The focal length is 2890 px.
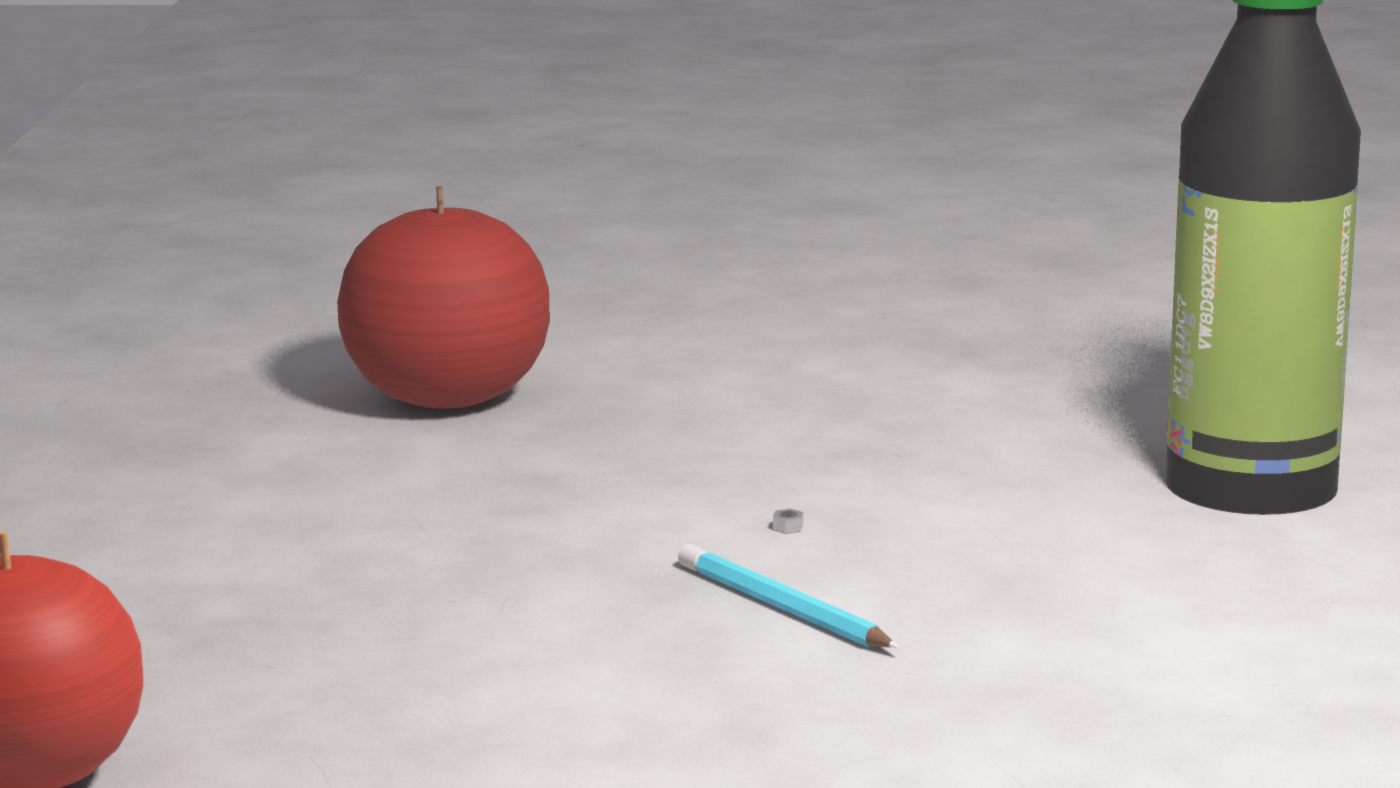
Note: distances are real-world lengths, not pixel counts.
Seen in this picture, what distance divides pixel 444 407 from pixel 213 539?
5.61 inches

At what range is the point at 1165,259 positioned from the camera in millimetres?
1289

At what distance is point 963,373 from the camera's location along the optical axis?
1.137m

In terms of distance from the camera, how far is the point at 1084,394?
1.111 metres

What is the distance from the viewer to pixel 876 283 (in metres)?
1.257

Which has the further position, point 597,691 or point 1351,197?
point 1351,197

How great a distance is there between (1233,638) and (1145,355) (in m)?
0.285

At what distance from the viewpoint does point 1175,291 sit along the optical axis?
99.2 cm

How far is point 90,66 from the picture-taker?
4994 mm

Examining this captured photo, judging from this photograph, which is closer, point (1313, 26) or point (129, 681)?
point (129, 681)

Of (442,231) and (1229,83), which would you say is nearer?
(1229,83)

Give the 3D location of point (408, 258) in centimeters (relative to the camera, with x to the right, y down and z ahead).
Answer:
(-10.8, -5.0, 106.6)

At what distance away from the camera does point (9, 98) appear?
4760 millimetres

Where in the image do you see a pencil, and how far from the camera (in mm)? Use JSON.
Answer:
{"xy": [784, 597], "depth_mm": 908}

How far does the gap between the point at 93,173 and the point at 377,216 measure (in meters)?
0.177

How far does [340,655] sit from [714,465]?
20.3 centimetres

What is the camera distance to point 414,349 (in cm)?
106.4

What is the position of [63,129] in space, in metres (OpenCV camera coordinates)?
(-0.342, -0.142, 1.550)
